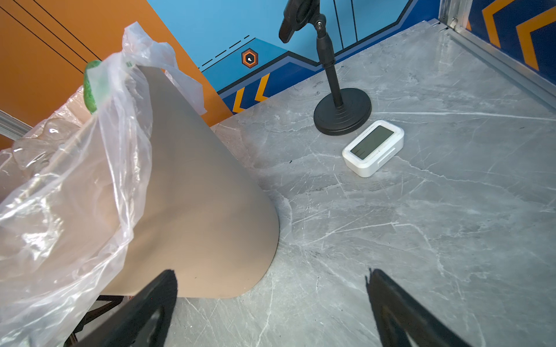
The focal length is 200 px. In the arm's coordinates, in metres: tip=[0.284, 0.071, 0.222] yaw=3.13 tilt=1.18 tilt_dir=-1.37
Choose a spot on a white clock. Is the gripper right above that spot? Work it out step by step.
White clock: pixel (372, 146)
Where the gripper would land: (347, 308)
Error right in the image ≈ 0.091 m
Error up in the image ≈ 0.194 m
Image right, in the arm's axes = (cos(yaw), sin(yaw)) = (cos(3.13), sin(3.13)) = (-1.000, 0.012)
Image up, in the arm's axes = (-sin(yaw), cos(yaw)) = (-0.012, -1.000)
Move = error right × image right + error up × image up = 0.091 × (-1.000, 0.012) + 0.194 × (-0.012, -1.000) = (-0.093, -0.193) m
Goal = tip + move = (0.284, 0.071) + (-0.093, -0.193) = (0.191, -0.122) m
Length of the move = √((-0.093)² + (-0.193)²) = 0.214 m
Lined up (within 0.02 m)? 0.214 ≥ 0.02, so no
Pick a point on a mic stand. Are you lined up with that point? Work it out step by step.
Mic stand: pixel (340, 114)
Where the gripper would land: (347, 308)
Error right in the image ≈ 0.063 m (measured parallel to the ground, though from here the point appears left of the landing spot)
Error up in the image ≈ 0.297 m
Image right, in the arm's axes = (cos(yaw), sin(yaw)) = (cos(3.13), sin(3.13)) = (-1.000, 0.012)
Image up, in the arm's axes = (-sin(yaw), cos(yaw)) = (-0.012, -1.000)
Move = error right × image right + error up × image up = 0.063 × (-1.000, 0.012) + 0.297 × (-0.012, -1.000) = (-0.067, -0.296) m
Goal = tip + move = (0.284, 0.071) + (-0.067, -0.296) = (0.217, -0.225) m
Length of the move = √((-0.067)² + (-0.296)²) = 0.303 m
Lined up (within 0.02 m)? 0.303 ≥ 0.02, so no
